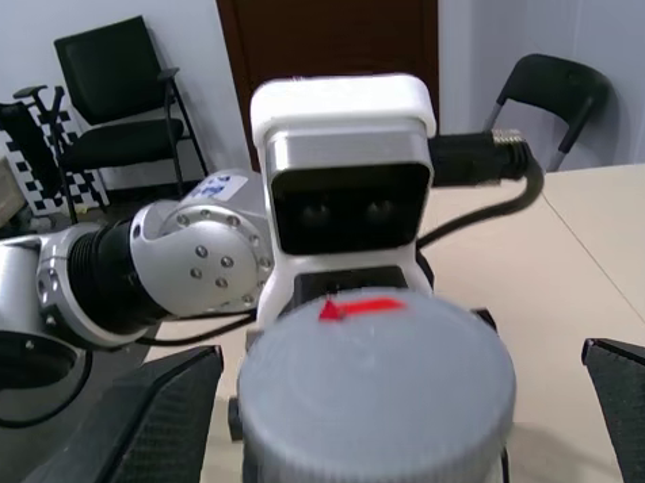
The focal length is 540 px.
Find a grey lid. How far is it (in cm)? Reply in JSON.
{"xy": [382, 409], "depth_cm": 7.8}
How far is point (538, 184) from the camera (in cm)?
17.8
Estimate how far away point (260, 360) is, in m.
0.092
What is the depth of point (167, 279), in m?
0.250
